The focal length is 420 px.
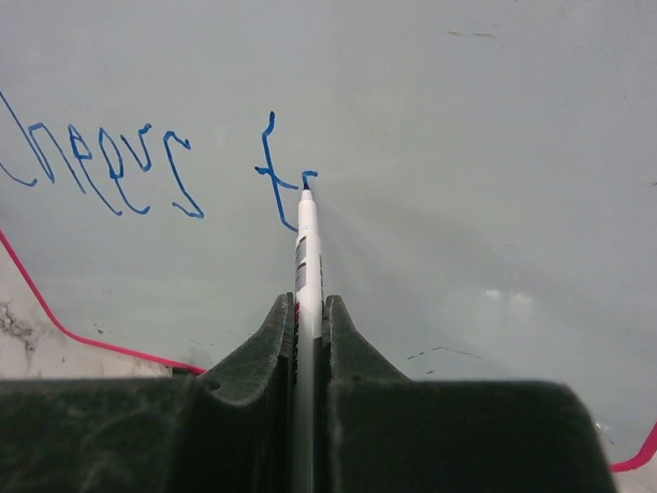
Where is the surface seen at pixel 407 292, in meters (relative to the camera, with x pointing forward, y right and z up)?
(0.201, 0.038, -0.022)

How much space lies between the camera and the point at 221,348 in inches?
11.23

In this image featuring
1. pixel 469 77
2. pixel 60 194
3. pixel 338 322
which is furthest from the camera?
pixel 60 194

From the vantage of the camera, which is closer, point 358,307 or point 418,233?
point 418,233

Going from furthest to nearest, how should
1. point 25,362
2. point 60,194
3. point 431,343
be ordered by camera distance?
point 25,362 → point 60,194 → point 431,343

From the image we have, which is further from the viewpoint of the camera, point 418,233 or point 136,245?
point 136,245

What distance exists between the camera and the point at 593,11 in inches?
4.76

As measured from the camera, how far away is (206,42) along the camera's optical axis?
0.17 metres

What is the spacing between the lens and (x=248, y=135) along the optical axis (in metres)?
0.18

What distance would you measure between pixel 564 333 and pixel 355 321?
0.324 feet

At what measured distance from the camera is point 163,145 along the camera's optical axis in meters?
0.20

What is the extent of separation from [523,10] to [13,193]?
0.29m

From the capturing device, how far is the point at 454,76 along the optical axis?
0.469 feet

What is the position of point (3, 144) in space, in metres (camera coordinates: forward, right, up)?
(0.240, -0.186, 0.058)

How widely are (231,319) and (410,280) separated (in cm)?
12.3

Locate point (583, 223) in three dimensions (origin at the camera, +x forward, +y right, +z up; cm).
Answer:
(15.5, 9.5, 0.8)

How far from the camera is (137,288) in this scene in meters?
0.28

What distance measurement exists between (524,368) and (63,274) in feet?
0.99

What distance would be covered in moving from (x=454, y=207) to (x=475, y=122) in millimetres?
35

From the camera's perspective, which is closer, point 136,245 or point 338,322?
point 338,322

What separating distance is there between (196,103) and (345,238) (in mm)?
89

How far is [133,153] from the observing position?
214 millimetres

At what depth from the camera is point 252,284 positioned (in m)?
0.24
